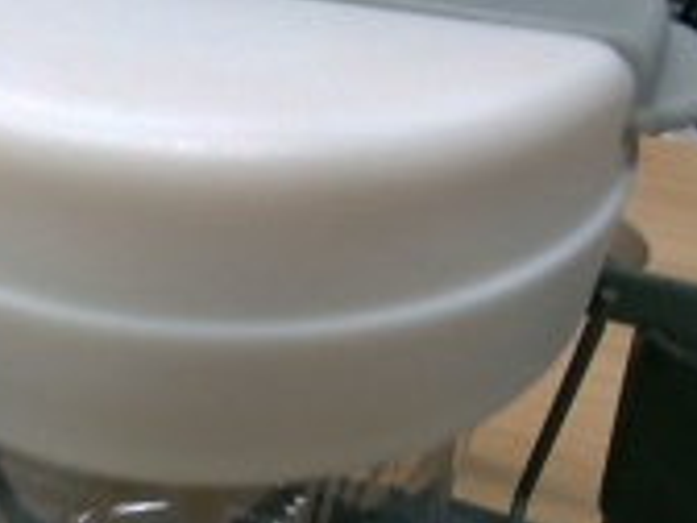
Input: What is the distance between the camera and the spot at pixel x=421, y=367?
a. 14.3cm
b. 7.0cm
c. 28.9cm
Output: b
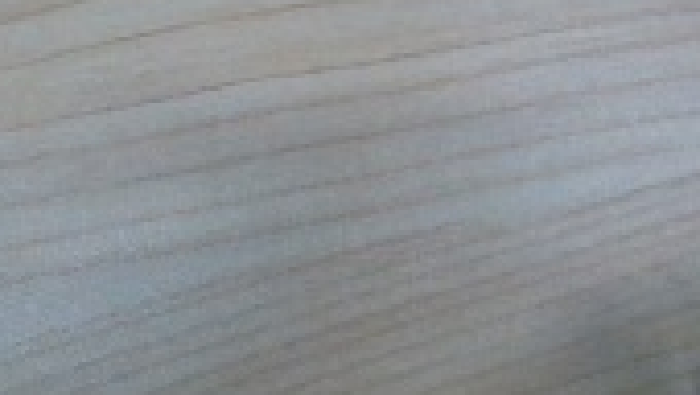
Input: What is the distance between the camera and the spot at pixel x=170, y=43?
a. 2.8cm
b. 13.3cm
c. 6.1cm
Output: b
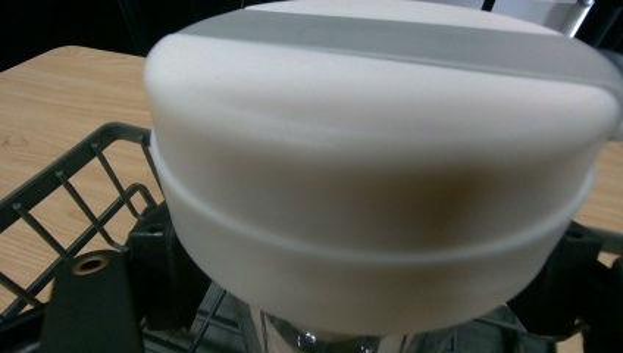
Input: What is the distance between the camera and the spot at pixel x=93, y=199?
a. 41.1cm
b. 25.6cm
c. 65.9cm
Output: b
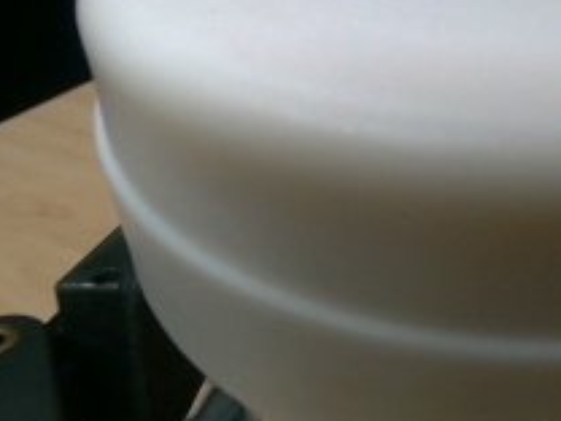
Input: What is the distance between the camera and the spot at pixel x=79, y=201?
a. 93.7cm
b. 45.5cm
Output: b
